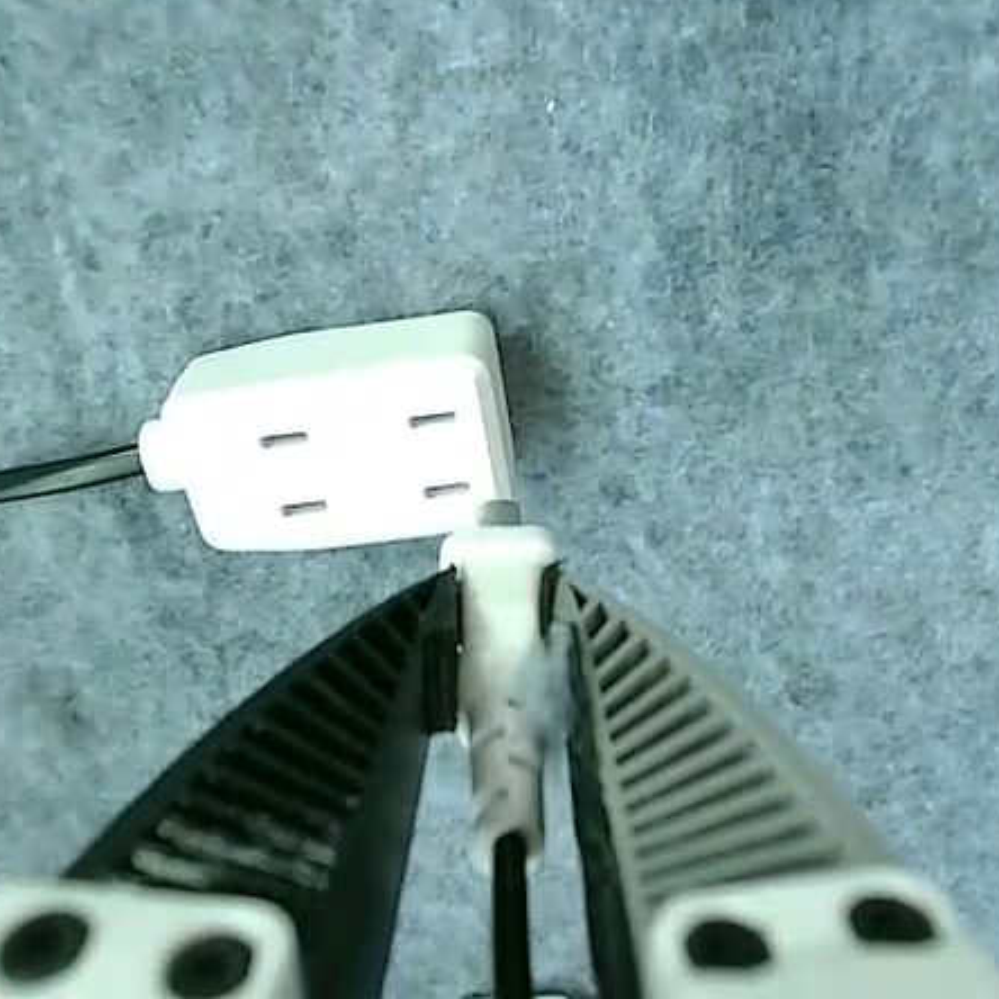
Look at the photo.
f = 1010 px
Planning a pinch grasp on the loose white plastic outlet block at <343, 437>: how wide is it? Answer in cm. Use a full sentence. The physical width of the loose white plastic outlet block at <343, 437> comes out to 3.3 cm.
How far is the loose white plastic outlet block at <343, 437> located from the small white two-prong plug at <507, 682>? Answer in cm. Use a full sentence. The loose white plastic outlet block at <343, 437> and the small white two-prong plug at <507, 682> sit about 4.6 cm from each other.
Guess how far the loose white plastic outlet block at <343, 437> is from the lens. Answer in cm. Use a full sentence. The camera sees the loose white plastic outlet block at <343, 437> at a depth of 14.7 cm.
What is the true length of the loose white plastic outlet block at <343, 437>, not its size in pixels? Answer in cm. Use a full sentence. The actual length of the loose white plastic outlet block at <343, 437> is close to 5.6 cm.
